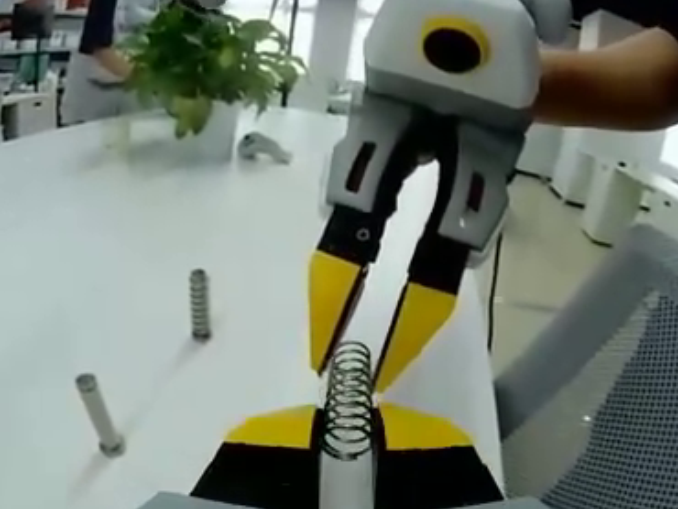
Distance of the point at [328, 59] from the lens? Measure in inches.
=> 187 in
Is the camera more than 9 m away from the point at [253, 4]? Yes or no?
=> no
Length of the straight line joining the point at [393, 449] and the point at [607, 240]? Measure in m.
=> 3.80 m
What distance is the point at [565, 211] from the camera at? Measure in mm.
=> 3893 mm
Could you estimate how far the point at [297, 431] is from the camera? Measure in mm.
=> 92 mm
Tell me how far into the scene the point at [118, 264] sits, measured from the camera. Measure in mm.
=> 355 mm
